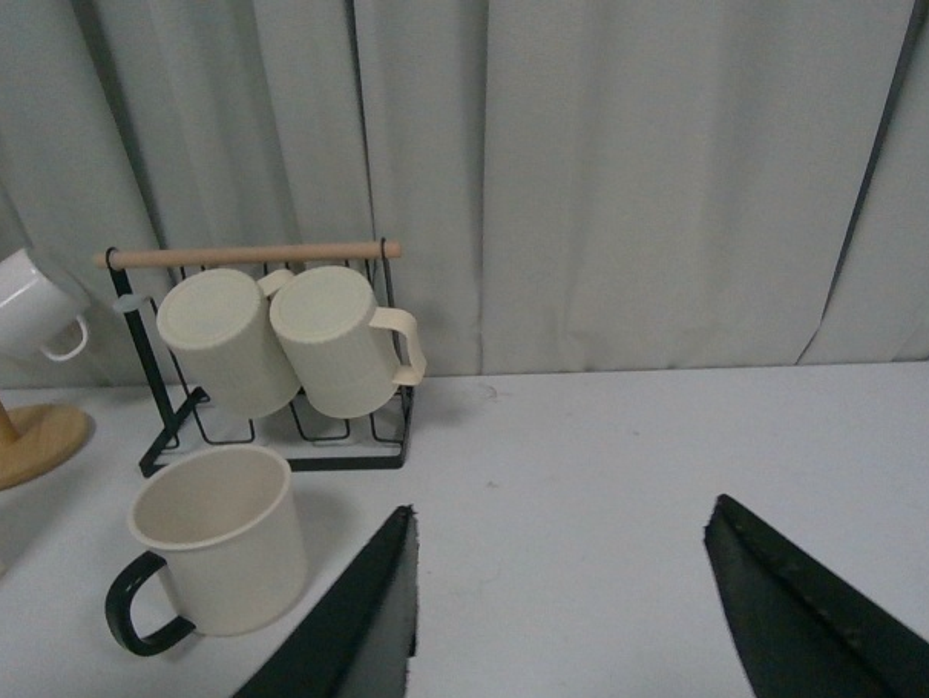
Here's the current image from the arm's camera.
Relative move from jaws to the cup at <213, 520>?
Left 19.7 cm, then down 22.8 cm, then forward 23.7 cm
